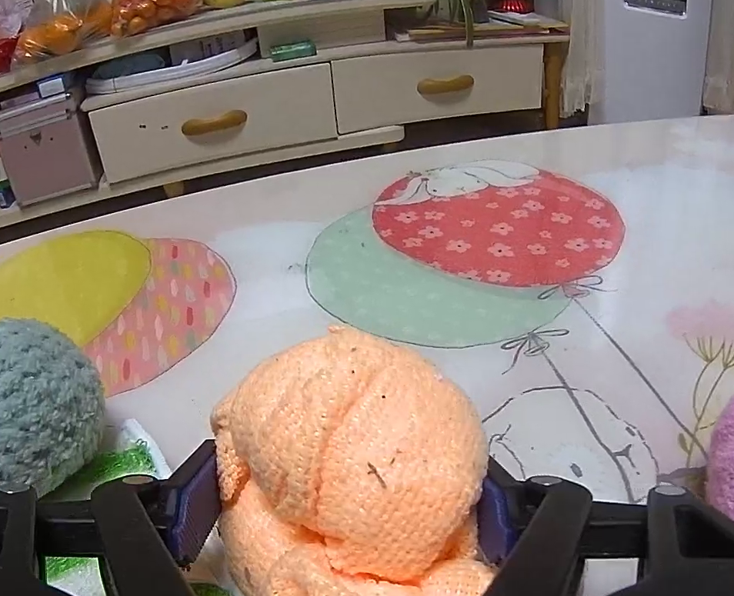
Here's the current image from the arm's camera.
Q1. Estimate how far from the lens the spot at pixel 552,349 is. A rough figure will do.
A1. That's 7 in.

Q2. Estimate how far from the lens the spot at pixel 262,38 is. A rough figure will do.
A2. That's 39 in.

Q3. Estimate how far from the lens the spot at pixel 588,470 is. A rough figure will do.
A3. That's 6 in.

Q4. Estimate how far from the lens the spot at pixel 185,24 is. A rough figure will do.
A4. That's 35 in.

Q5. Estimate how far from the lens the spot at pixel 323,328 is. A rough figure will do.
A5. That's 8 in.

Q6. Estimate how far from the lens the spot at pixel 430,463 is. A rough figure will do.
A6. That's 4 in.

